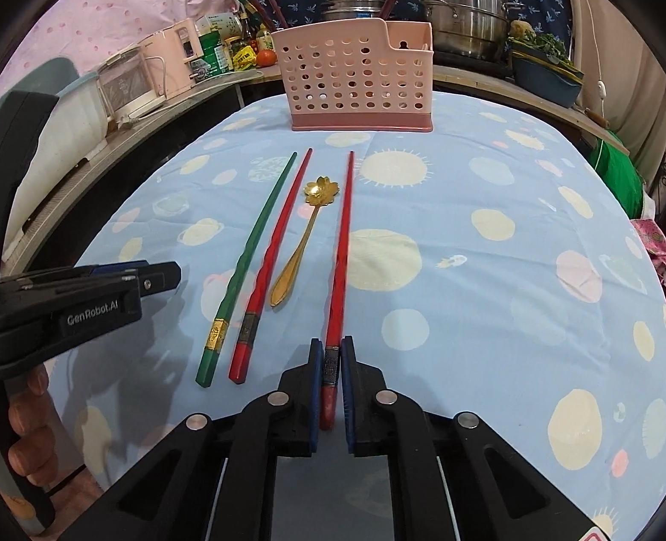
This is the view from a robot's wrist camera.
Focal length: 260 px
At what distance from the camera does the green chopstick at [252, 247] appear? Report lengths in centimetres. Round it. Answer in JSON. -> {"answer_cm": 18}
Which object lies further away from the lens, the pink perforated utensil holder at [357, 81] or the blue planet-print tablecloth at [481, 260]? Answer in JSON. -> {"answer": "pink perforated utensil holder"}
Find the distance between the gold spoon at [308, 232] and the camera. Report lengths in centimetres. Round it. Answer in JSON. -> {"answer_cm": 18}
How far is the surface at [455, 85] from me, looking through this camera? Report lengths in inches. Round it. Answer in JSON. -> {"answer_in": 17}
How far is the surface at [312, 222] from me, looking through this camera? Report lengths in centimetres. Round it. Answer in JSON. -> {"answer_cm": 19}
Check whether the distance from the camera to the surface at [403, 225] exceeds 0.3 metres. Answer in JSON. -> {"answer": false}
